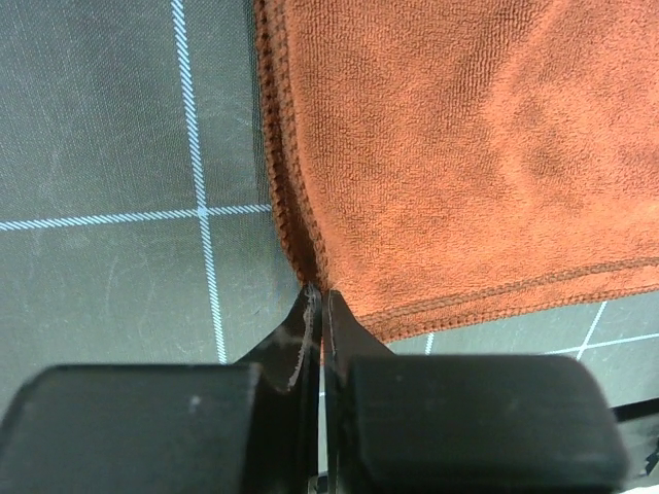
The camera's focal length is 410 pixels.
measured distance pixel x=81, y=242 to pixel x=0, y=227 (inches) = 0.9
pixel x=247, y=78 depth value (inches) = 5.1
lens-to-pixel x=549, y=101 distance (inches) = 6.0
pixel x=88, y=296 depth estimate (inches) = 6.0
pixel x=549, y=101 to pixel x=88, y=296 dist (inches) = 7.5
foreground pick, pixel x=15, y=62 vs pixel x=81, y=242 = pixel x=15, y=62
camera range to pixel x=599, y=62 (inches) = 5.9
